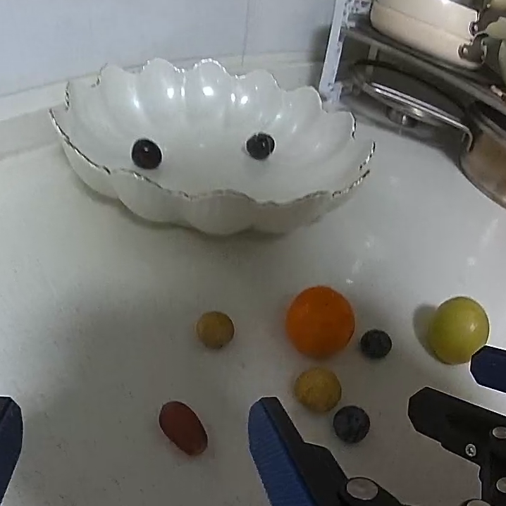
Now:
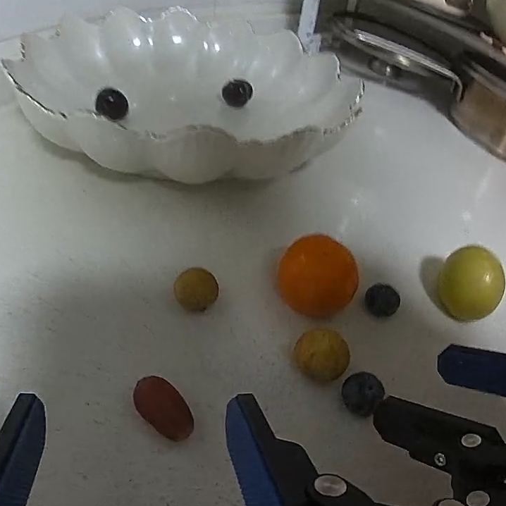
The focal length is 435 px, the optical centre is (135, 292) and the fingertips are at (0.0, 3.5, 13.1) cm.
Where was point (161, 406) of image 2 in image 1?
[182, 426]
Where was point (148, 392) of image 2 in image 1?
[171, 414]
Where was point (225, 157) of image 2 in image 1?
[245, 217]
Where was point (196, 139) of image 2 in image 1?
[221, 200]
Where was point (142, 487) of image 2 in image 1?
[162, 492]
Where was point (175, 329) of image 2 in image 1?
[195, 362]
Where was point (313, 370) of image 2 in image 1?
[309, 402]
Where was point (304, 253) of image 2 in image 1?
[309, 302]
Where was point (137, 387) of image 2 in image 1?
[162, 410]
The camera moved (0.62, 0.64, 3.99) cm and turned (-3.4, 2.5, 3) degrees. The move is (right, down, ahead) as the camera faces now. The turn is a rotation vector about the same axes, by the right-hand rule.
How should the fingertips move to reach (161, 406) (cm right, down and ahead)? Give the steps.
Match in image 1: (182, 426)
Lens distortion: too large to triangulate
Depth ≈ 18.0 cm
Right of the camera = (x - centre x) × depth / focal length = (161 - 135) × 18.0 / 435 = 1.1 cm
Down from the camera = (y - centre y) × depth / focal length = (406 - 292) × 18.0 / 435 = 4.7 cm
Offset = (right, down, depth) - fingertips = (1.1, 4.7, 18.0) - (0.0, 3.5, 13.1) = (1.1, 1.2, 4.9) cm
Between the fingers? no
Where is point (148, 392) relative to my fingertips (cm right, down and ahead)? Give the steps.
Match in image 1: (171, 414)
Lens distortion: small
Corrected for the turn = (171, 414) rotated by (3.4, -2.5, -3) degrees = (157, 385)
Disparity in x = 157 - 148 = 9 px, too small to triangulate
Depth ≈ 18.4 cm
Right of the camera = (x - centre x) × depth / focal length = (148 - 135) × 18.4 / 435 = 0.5 cm
Down from the camera = (y - centre y) × depth / focal length = (392 - 292) × 18.4 / 435 = 4.2 cm
Offset = (right, down, depth) - fingertips = (0.5, 4.2, 18.4) - (0.0, 3.5, 13.1) = (0.5, 0.7, 5.3) cm
Between the fingers? no
